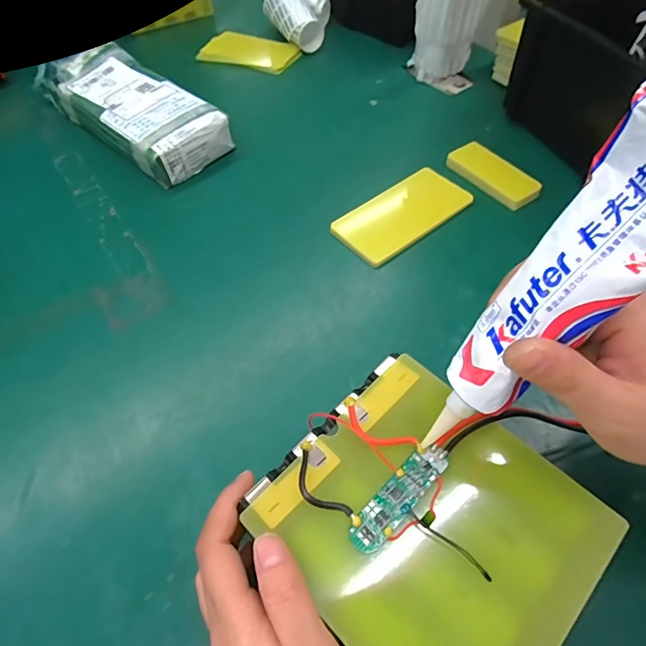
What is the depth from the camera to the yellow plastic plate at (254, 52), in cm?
66.3
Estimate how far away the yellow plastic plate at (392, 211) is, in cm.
45.4
